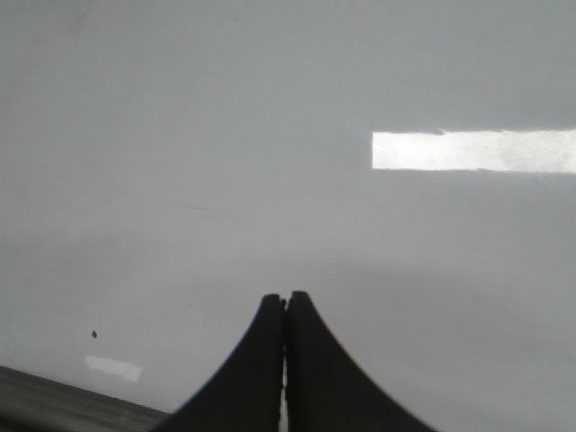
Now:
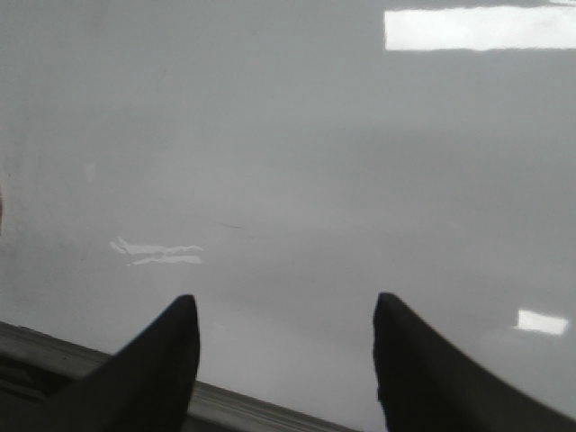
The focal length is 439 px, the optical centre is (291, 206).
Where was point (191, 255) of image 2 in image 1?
[150, 241]
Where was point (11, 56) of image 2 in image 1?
out of view
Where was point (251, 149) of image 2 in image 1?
[229, 127]
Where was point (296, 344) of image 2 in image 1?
hidden
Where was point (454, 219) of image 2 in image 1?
[452, 187]
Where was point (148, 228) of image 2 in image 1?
[106, 214]
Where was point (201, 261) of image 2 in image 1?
[160, 248]
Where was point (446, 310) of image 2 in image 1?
[449, 292]
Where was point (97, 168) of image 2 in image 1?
[61, 155]
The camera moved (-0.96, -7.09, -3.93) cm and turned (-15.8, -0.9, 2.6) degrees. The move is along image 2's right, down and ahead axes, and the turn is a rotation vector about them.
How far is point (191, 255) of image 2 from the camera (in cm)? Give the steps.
Same point in image 1: (150, 241)
Lens distortion: small
Corrected for the turn = (150, 241) rotated by (15.8, 0.9, -2.6) degrees = (155, 125)
Shift in y = 125 - 255 = -130 px
Pixels from centre = 125 - 206 = -81 px
Depth = (focal length × move down - pixels from centre × move ahead) / shift = (439 × (-7.09) - (-81) × (-3.93)) / (-130) = (-3112.51 - 318.33) / (-130) = -3430.84 / (-130) = 26.4 cm
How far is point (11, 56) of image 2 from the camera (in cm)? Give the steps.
Same point in image 1: out of view, so can't triangulate
Depth by eye ≈ 31.4 cm
